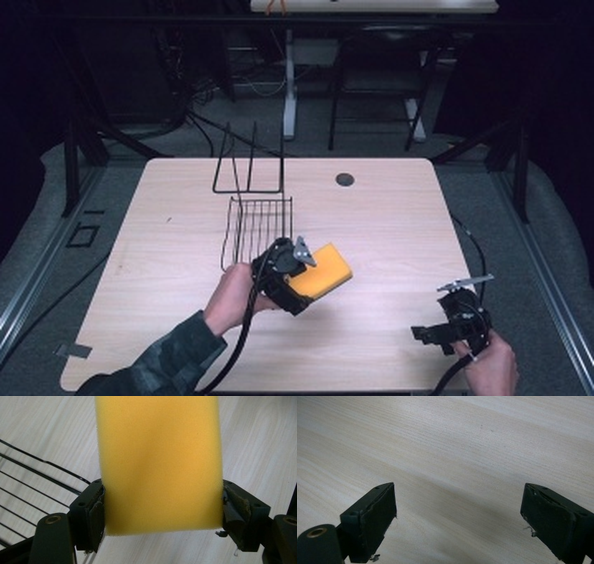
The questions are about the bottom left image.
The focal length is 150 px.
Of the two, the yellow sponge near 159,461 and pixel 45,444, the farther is pixel 45,444.
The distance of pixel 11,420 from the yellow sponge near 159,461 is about 29.8 cm.
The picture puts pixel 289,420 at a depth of 21.5 cm.
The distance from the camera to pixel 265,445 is 20.9 cm.
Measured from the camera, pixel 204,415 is 8.4 cm away.
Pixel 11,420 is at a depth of 24.9 cm.
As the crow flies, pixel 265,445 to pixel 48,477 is 31.5 cm.
